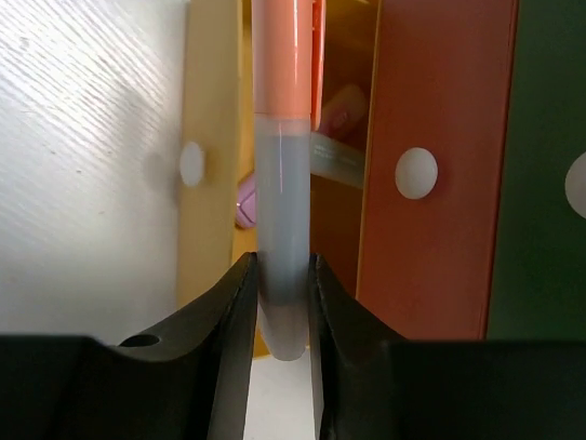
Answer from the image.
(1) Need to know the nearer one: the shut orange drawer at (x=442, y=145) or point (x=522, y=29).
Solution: point (x=522, y=29)
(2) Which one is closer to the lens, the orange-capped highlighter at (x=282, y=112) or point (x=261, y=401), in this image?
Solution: the orange-capped highlighter at (x=282, y=112)
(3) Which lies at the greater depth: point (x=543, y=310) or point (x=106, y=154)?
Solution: point (x=106, y=154)
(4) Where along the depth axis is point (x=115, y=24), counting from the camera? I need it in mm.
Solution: 213 mm
